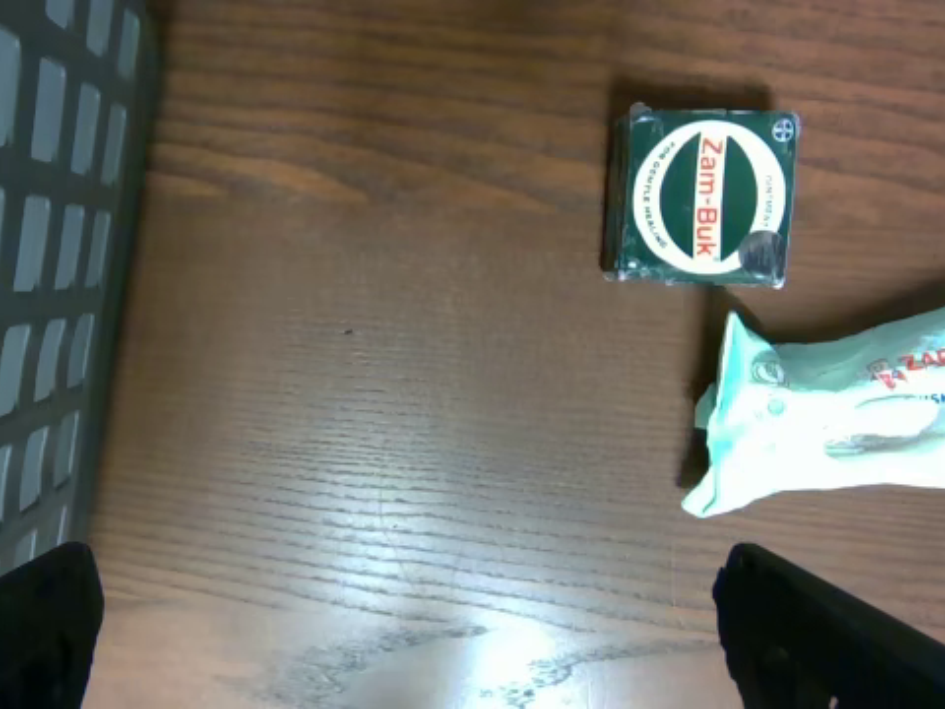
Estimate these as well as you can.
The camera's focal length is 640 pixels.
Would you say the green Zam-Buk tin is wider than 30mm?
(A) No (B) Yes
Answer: (B)
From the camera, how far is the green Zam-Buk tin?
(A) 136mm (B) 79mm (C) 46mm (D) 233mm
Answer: (D)
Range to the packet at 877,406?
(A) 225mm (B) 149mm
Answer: (A)
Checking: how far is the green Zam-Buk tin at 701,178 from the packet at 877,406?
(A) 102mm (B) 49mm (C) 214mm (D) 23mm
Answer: (A)
